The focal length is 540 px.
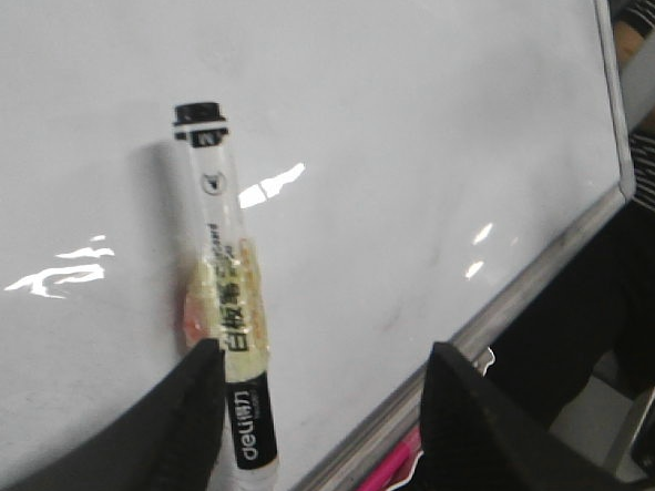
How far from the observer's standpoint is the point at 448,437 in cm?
9.9

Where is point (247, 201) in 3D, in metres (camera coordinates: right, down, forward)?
(-0.028, -0.016, 0.192)

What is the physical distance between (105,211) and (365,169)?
11.3 centimetres

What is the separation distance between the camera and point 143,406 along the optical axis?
0.086 metres

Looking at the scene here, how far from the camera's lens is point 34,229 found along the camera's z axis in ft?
0.476

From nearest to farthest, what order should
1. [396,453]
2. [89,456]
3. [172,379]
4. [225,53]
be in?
[89,456] < [172,379] < [225,53] < [396,453]

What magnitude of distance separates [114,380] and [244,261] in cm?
5.2

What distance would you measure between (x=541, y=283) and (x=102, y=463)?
0.314m

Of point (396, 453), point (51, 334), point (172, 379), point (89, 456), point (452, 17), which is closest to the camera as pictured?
point (89, 456)

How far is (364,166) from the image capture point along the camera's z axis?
233mm

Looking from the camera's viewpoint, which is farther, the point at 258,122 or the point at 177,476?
the point at 258,122

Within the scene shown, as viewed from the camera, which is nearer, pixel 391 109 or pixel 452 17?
pixel 391 109

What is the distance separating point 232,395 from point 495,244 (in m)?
0.199

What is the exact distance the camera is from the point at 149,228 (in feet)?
0.546

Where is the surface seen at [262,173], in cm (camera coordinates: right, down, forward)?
(-2.4, -2.6, 19.5)

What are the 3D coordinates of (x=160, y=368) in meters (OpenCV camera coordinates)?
(-0.052, 0.038, 0.171)

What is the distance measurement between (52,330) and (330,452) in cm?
12.2

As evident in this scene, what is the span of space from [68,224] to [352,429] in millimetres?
142

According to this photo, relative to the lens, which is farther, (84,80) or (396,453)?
(396,453)

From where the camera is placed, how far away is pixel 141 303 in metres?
0.166

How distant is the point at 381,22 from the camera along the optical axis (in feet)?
0.778

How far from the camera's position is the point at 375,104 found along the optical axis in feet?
0.775

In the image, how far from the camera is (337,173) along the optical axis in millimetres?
222
